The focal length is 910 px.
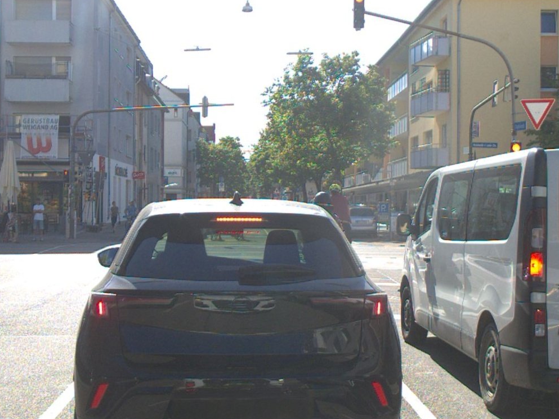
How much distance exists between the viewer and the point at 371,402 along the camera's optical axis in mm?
4712

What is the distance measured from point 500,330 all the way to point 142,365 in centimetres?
348

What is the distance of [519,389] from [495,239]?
1.10 metres

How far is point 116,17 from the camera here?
53.4m

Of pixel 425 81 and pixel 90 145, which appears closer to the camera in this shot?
pixel 90 145

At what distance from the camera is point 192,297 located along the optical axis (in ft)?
14.5

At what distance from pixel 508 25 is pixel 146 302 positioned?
45.6 metres

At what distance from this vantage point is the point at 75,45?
152ft

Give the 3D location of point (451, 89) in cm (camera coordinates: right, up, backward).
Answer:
(895, 595, -4756)

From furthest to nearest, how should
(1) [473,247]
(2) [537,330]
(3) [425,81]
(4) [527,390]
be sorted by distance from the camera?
1. (3) [425,81]
2. (1) [473,247]
3. (4) [527,390]
4. (2) [537,330]

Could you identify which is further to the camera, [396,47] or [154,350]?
[396,47]

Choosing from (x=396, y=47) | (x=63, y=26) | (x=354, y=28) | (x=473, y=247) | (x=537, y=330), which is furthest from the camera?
(x=396, y=47)

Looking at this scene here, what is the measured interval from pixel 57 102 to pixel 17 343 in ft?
123

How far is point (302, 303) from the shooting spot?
181 inches

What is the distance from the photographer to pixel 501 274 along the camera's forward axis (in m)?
6.96

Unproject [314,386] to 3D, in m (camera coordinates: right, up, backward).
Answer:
(0.18, -0.84, -4.55)

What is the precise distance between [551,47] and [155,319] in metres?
46.2

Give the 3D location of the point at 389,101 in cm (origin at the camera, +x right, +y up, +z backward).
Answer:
(828, 776, -6863)

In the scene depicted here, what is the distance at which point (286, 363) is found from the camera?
453 cm

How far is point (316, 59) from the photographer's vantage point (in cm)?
5752

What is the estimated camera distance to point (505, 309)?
6798 mm

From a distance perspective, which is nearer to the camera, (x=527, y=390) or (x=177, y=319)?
(x=177, y=319)

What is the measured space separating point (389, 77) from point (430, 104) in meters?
21.0
